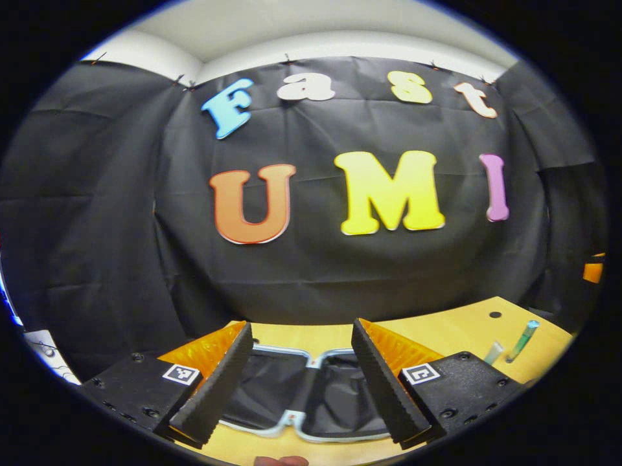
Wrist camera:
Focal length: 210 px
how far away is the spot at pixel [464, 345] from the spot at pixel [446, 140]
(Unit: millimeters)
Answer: It's about 766 mm.
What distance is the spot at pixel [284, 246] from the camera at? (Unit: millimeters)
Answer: Roughly 650 mm.
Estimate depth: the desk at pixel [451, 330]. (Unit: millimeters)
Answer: Roughly 467 mm from the viewpoint.
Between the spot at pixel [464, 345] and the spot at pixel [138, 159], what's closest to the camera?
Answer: The spot at pixel [464, 345], it seems.
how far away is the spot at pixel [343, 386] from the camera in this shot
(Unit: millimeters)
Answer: The depth is 313 mm.
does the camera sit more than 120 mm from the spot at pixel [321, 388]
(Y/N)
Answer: Y.
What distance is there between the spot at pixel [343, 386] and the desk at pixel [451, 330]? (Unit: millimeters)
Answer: I'd say 404 mm.
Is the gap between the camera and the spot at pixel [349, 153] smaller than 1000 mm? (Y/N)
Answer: Y.
